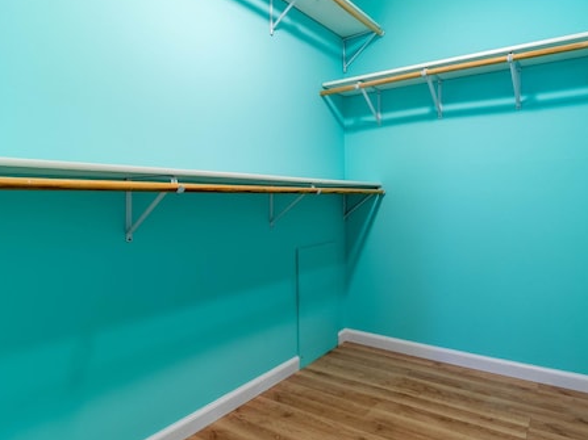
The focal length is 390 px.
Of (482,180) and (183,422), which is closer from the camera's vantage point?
(183,422)

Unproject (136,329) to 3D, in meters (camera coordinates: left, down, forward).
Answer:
(0.67, 0.47, 1.78)

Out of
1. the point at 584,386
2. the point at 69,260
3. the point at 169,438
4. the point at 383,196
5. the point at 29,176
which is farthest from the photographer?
the point at 383,196

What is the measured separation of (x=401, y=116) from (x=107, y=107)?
6.59 ft

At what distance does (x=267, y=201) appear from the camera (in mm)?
2465

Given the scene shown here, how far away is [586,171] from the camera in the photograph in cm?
219

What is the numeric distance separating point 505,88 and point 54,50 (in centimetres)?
244

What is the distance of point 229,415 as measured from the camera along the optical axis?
2.17 m

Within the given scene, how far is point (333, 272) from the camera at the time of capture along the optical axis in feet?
10.1

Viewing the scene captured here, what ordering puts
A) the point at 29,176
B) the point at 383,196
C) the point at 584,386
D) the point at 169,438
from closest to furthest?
the point at 29,176 < the point at 169,438 < the point at 584,386 < the point at 383,196

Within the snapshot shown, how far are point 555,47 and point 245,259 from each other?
2.09m

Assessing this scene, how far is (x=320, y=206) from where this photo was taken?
115 inches

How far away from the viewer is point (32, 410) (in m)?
1.49

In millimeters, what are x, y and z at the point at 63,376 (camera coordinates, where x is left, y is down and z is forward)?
(845, 574, 1562)

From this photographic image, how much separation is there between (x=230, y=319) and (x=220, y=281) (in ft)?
0.76

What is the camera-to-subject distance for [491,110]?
2.48 meters

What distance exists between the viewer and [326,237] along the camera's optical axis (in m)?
2.99

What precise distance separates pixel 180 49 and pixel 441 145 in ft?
5.90

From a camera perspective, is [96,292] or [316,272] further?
[316,272]

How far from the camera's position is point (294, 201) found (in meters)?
2.52

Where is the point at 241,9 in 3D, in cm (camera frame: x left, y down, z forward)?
(30, -122, 224)

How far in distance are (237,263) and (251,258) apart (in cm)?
12
